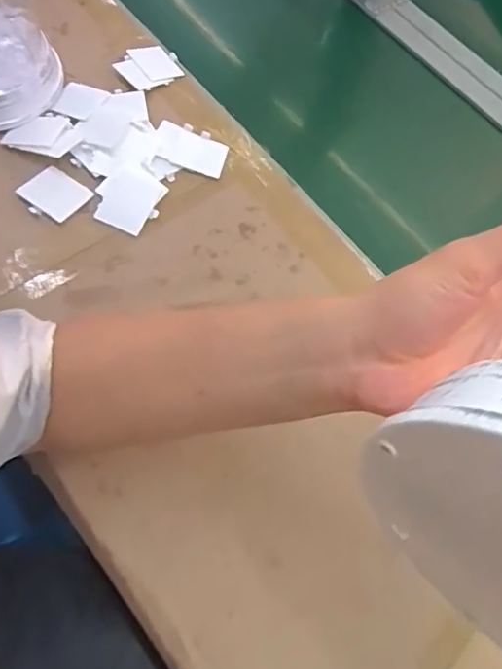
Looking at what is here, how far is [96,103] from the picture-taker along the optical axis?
55.9 cm

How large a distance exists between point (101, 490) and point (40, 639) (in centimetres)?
13.6

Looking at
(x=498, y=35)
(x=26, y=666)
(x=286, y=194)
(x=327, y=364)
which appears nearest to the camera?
(x=327, y=364)

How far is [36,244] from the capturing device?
0.516 m

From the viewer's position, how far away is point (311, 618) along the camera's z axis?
464mm

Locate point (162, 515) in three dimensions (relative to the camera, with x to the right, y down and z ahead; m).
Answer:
(-0.066, 0.131, 0.474)

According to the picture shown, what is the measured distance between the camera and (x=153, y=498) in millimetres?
473

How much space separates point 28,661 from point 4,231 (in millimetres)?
346

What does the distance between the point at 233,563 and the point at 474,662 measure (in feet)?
0.615

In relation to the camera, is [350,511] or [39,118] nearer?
[350,511]

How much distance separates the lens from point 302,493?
1.607 ft

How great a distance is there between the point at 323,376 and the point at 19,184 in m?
0.395

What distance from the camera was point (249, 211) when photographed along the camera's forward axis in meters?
0.553

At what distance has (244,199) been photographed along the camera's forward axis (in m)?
0.554

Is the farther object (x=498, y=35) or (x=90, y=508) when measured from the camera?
(x=498, y=35)

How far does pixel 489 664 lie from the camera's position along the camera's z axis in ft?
1.463

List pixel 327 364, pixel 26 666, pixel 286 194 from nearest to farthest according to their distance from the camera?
pixel 327 364
pixel 26 666
pixel 286 194

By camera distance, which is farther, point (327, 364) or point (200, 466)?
point (200, 466)

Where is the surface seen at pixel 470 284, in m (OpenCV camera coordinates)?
(0.095, -0.023, 0.230)

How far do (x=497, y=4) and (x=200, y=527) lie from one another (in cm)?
100.7

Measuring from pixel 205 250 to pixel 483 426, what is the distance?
0.413 meters

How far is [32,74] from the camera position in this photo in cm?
53.4

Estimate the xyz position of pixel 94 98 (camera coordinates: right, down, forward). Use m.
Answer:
(-0.172, -0.260, 0.561)
